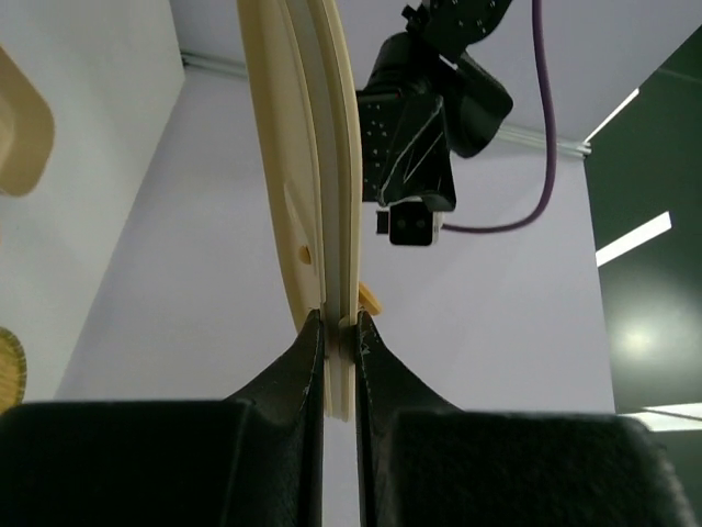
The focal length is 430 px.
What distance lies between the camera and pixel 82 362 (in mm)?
645

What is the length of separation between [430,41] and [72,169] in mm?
477

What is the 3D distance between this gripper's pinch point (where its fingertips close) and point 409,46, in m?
0.284

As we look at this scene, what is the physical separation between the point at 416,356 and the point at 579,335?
0.330 metres

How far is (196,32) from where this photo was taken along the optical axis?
87.3 centimetres

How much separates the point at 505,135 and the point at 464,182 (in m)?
0.160

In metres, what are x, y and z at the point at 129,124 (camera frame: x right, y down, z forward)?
(-0.354, -0.228, 0.682)

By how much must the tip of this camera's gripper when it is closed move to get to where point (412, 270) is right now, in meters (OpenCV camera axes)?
(0.118, -0.014, 0.645)

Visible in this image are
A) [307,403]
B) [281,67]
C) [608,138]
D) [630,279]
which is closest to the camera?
[307,403]

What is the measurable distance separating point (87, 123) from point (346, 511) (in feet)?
2.112

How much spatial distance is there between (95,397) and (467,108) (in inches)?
25.09

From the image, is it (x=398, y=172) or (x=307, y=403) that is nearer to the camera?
(x=307, y=403)

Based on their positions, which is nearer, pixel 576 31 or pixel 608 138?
pixel 576 31

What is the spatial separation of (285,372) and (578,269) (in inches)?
35.61

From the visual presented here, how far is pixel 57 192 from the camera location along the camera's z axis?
0.525m

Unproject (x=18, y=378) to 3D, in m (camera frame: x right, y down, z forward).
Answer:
(-0.381, 0.127, 0.487)

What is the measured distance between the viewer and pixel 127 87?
65.1cm

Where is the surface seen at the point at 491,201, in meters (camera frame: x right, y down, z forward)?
(0.293, -0.136, 0.892)

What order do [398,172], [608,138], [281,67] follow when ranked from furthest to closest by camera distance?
[608,138], [398,172], [281,67]

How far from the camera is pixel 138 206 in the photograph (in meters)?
0.765

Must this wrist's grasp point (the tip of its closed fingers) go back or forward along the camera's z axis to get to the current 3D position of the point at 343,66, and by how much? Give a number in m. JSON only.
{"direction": "back", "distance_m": 0.048}

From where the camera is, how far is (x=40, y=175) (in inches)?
16.54

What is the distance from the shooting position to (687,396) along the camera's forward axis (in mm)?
1552

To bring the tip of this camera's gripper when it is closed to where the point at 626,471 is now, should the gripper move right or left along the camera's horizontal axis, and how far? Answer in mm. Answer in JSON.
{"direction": "right", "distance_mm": 24}

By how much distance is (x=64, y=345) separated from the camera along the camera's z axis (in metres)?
0.606

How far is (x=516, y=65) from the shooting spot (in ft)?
2.708

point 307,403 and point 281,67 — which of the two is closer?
point 307,403
